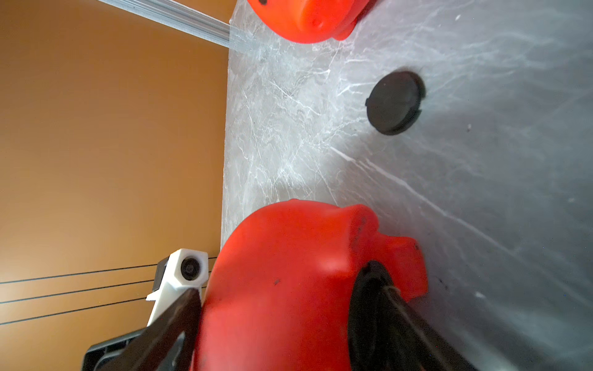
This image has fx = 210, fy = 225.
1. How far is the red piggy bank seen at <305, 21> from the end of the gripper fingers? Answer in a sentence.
Right now, the red piggy bank seen at <305, 21> is 5.5 inches from the gripper tips.
